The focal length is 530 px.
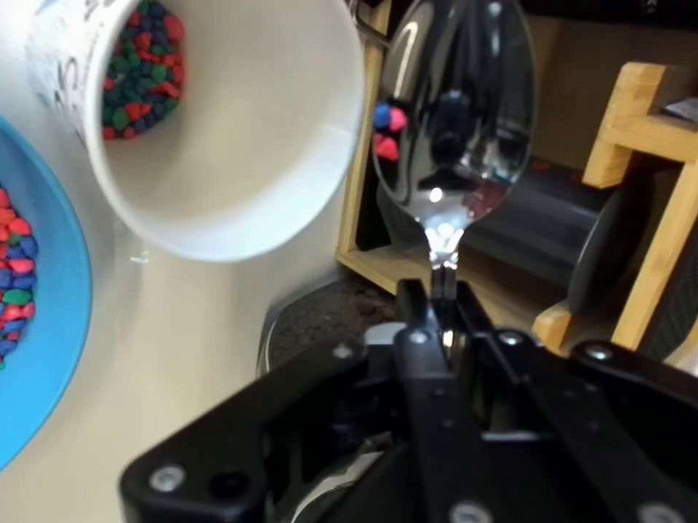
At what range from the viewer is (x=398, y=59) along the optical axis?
0.453 feet

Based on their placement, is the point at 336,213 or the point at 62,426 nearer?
the point at 62,426

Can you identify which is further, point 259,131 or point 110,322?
point 110,322

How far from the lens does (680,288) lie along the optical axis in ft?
0.773

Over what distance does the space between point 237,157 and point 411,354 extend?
12.8 cm

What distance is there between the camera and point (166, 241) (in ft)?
0.473

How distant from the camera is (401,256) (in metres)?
0.363

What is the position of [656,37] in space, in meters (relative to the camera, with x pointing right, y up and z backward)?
(0.138, 0.101, -0.244)

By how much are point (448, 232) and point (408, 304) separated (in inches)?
0.95

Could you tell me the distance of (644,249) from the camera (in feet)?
0.925

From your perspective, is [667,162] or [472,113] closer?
[472,113]

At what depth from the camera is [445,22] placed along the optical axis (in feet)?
0.433

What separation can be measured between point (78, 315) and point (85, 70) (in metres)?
0.096

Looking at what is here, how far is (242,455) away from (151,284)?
0.706 feet

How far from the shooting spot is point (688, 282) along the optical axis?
23.8 cm

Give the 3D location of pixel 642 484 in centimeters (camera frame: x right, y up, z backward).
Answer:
(4.0, -3.1, -7.5)

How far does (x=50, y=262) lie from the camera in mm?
188
